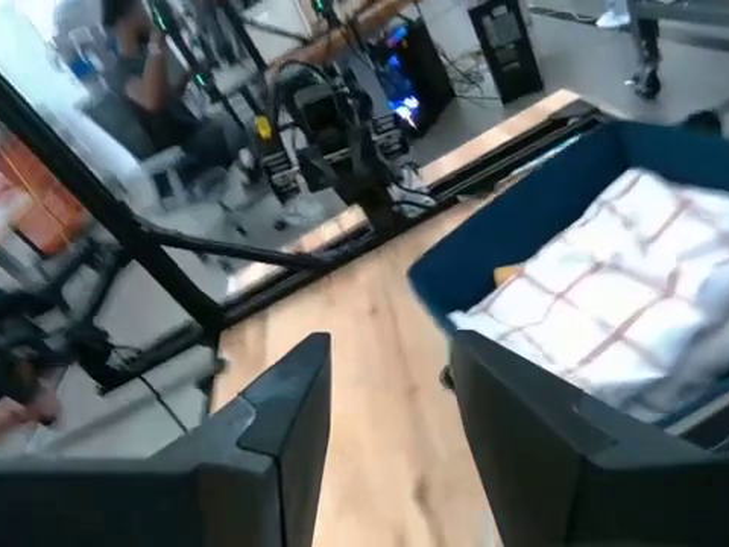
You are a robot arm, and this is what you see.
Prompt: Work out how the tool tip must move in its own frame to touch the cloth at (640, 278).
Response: right 250 mm, down 101 mm, forward 309 mm

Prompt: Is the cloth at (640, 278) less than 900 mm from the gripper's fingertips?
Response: yep

